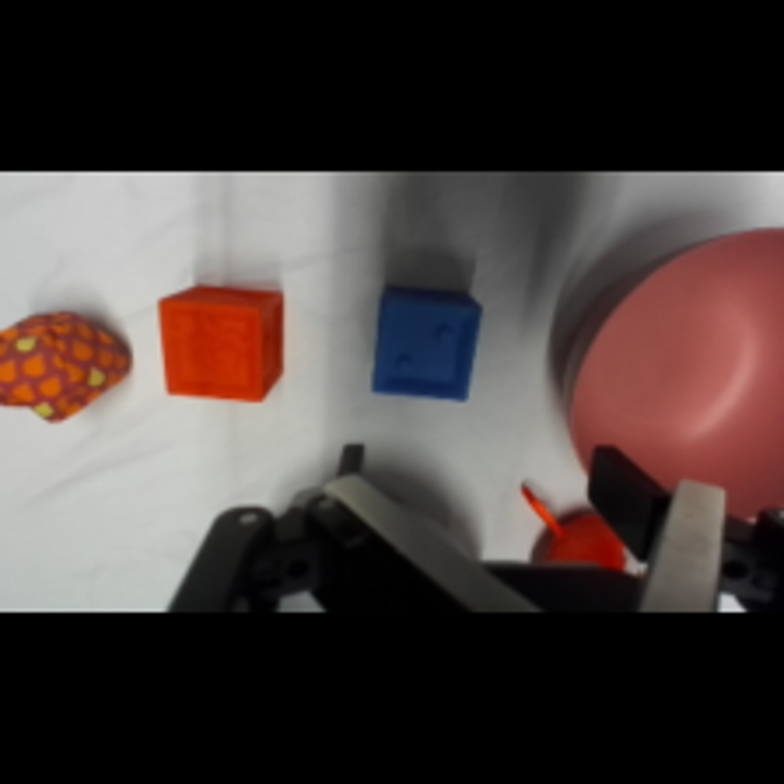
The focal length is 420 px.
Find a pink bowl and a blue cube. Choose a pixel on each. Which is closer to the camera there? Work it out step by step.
Pink bowl: pixel (691, 358), depth ≈ 28.7 cm
Blue cube: pixel (428, 341), depth ≈ 23.9 cm
Comparison: 23.9 < 28.7
Closer: blue cube
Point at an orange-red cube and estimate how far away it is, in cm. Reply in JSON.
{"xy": [222, 341], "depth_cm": 23.9}
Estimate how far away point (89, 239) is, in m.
0.267
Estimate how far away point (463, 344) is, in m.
0.239
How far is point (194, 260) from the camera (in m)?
0.271
